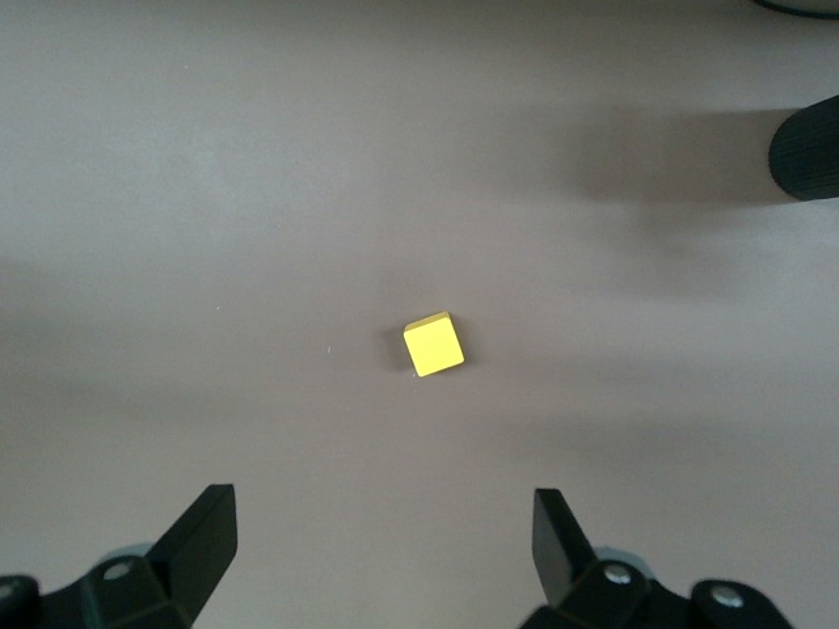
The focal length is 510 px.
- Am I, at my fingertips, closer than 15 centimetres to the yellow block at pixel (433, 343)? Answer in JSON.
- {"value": false}
